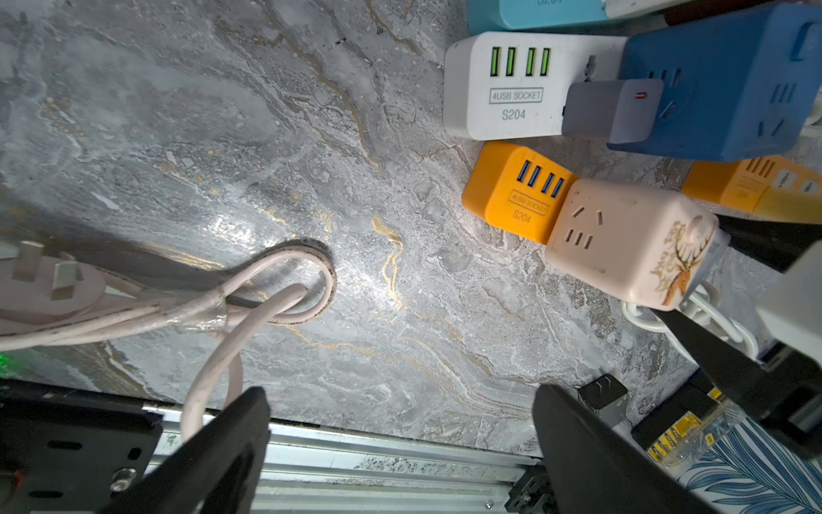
Operator: Question for the scene: gripper goes 4.7 cm ahead in its facing direction — is the orange strip at pixel [512, 192] still beyond it?
[a] No [b] Yes
Robot: [b] Yes
Operator: For alignment with the orange strip at pixel [512, 192], what lateral step should the arm take?
[a] left 6.6 cm [b] right 6.6 cm
Robot: [b] right 6.6 cm
Operator: How far should the fingers shift up or down, in the wrist frame, to be in line with the orange strip at pixel [512, 192]?
[a] down 3.4 cm [b] up 3.4 cm
Robot: [b] up 3.4 cm
